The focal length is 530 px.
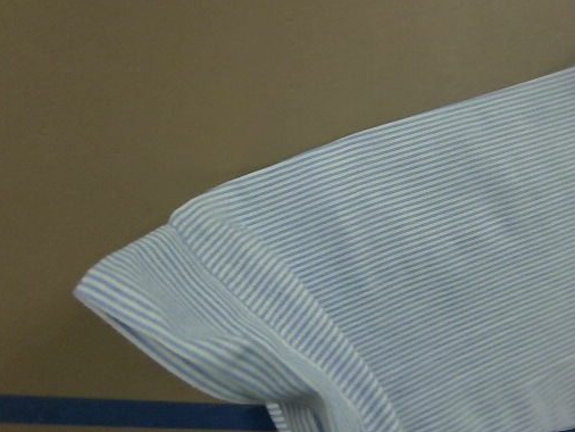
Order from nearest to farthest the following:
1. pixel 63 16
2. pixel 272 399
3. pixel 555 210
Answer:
1. pixel 272 399
2. pixel 63 16
3. pixel 555 210

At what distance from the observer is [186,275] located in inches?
7.67

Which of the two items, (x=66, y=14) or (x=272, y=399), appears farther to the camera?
(x=66, y=14)

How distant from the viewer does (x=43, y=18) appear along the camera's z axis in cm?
20.7

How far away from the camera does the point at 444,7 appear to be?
9.79 inches

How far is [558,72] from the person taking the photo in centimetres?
25.9

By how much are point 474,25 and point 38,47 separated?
192 millimetres

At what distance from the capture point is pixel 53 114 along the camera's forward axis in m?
0.205

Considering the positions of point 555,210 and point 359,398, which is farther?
point 555,210

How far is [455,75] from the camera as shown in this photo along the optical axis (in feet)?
0.809

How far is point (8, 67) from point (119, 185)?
60mm

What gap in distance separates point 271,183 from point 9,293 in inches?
4.15

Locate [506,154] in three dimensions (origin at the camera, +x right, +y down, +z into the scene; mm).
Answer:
(103, -29, 247)

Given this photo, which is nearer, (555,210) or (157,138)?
(157,138)

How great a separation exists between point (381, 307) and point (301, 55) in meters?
0.114

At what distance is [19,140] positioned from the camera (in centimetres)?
20.1

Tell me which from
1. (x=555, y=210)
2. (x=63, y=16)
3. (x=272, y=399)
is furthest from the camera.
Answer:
(x=555, y=210)

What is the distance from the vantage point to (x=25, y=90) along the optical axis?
0.203 metres

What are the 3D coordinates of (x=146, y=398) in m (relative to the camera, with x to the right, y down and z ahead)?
(-0.053, 0.069, 0.200)

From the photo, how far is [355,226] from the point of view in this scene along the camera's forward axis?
22.4 cm

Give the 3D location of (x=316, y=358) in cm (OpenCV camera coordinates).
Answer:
(1.1, 5.3, 19.6)

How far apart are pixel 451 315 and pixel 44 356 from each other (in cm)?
16.5

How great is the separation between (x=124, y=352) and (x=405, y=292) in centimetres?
11.7
